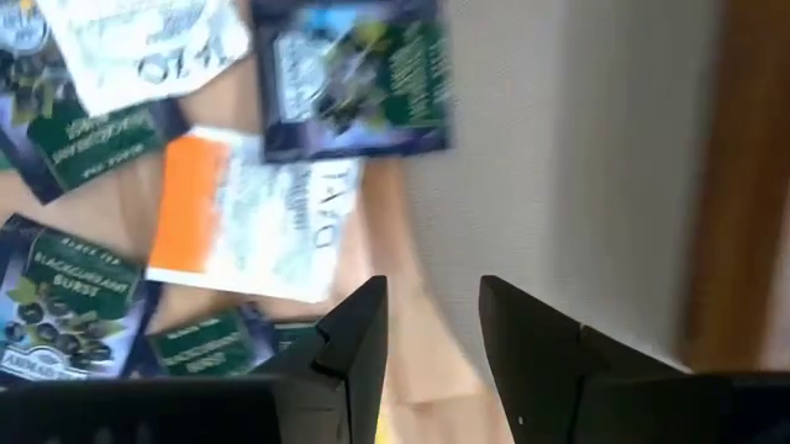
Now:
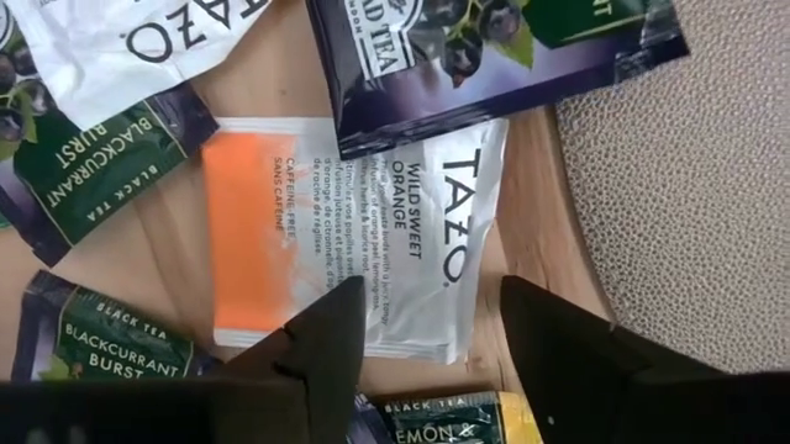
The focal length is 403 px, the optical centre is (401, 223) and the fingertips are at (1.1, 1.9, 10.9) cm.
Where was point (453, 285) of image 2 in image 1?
[321, 248]
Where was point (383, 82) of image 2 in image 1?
[295, 123]
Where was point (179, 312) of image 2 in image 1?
[134, 245]
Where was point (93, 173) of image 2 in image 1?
[92, 146]
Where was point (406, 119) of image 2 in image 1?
[305, 147]
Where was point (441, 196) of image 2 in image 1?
[318, 193]
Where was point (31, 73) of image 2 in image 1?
[59, 73]
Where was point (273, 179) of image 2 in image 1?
[214, 168]
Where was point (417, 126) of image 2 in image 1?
[310, 153]
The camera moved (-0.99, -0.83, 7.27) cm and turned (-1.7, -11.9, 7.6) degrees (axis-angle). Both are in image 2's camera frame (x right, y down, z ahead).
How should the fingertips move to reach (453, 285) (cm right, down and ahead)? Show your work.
In image 1: (321, 248)
Lens distortion: small
Without the rotation = (321, 248) rotated by (1.7, 11.9, -7.6) degrees = (409, 240)
Parallax in y = 240 - 285 = -45 px
Pixels from centre = 240 - 223 = 17 px
Depth = (focal length * move down - pixels from centre * move ahead) / parallax = (403 * (-0.83) - 17 * 7.27) / (-45) = (-334.49 - 123.59) / (-45) = -458.08 / (-45) = 10.2 cm
Right of the camera = (x - centre x) * depth / focal length = (453 - 401) * 10.2 / 403 = 1.3 cm
Down from the camera = (y - centre y) * depth / focal length = (285 - 223) * 10.2 / 403 = 1.6 cm
Offset = (right, down, depth) - fingertips = (1.3, 1.6, 10.2) - (1.1, 1.9, 10.9) = (0.2, -0.3, -0.7) cm
Is that point where the fingertips would close? yes
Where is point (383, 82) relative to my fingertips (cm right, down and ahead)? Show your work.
In image 1: (295, 123)
Lens distortion: small
Without the rotation = (295, 123) rotated by (1.7, 11.9, -7.6) degrees = (368, 123)
Parallax in y = 123 - 82 = 41 px
Pixels from centre = 123 - 223 = -100 px
Depth = (focal length * move down - pixels from centre * move ahead) / parallax = (403 * (-0.83) - (-100) * 7.27) / 41 = (-334.49 - (-727)) / 41 = 392.51 / 41 = 9.6 cm
Right of the camera = (x - centre x) * depth / focal length = (383 - 401) * 9.6 / 403 = -0.4 cm
Down from the camera = (y - centre y) * depth / focal length = (82 - 223) * 9.6 / 403 = -3.4 cm
Offset = (right, down, depth) - fingertips = (-0.4, -3.4, 9.6) - (1.1, 1.9, 10.9) = (-1.5, -5.3, -1.3) cm
Is that point where the fingertips would close? no
